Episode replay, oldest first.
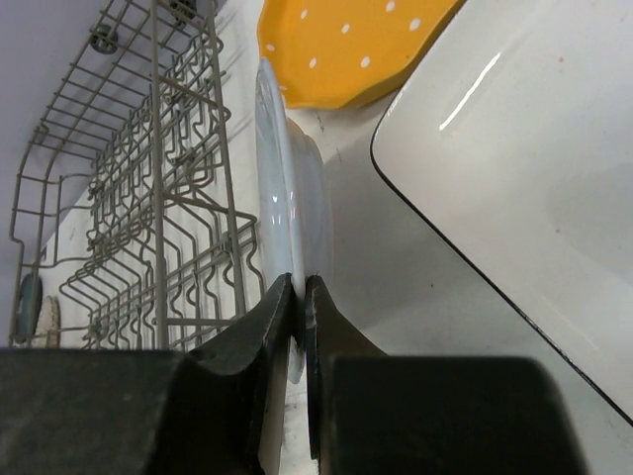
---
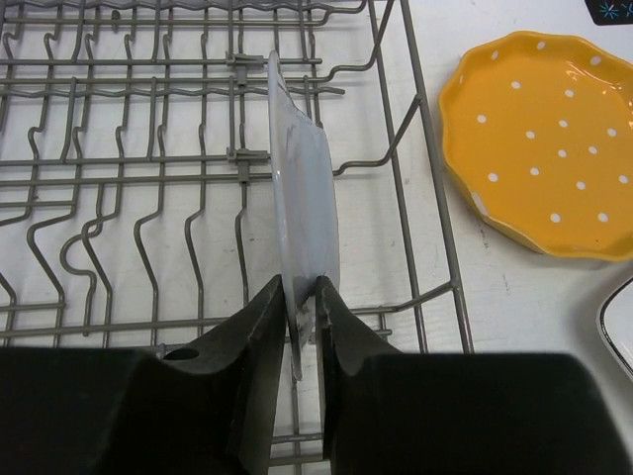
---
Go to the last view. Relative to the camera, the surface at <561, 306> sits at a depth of 27.1 centimeters.
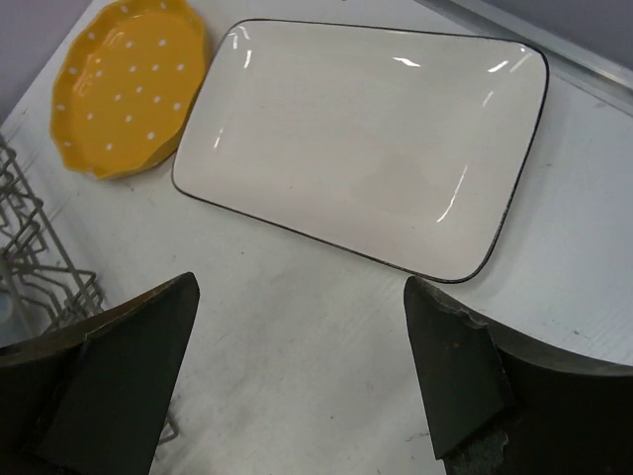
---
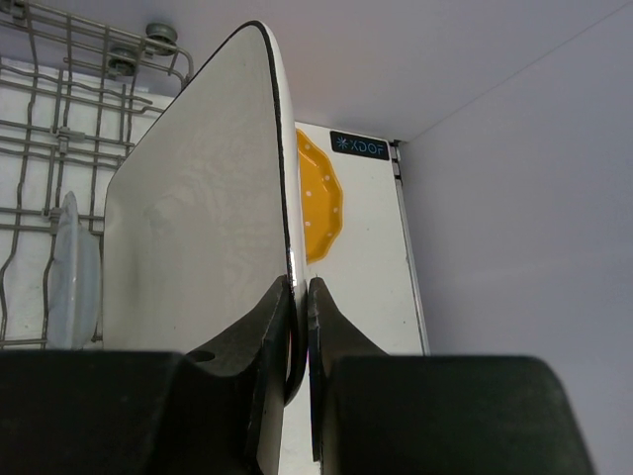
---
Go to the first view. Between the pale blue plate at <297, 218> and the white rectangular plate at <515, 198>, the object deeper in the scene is the white rectangular plate.
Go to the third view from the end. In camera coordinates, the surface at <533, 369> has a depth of 3.3 centimeters.
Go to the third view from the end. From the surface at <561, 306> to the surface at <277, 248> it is 20.4 centimeters.
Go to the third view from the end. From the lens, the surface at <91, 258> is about 25.2 centimeters away.
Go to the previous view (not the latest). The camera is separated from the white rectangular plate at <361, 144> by 28.7 centimeters.
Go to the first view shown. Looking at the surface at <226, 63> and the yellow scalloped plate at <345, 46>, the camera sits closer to the yellow scalloped plate at <345, 46>.
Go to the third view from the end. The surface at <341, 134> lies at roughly 29.8 centimeters from the camera.
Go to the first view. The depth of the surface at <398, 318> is 21.8 centimeters.
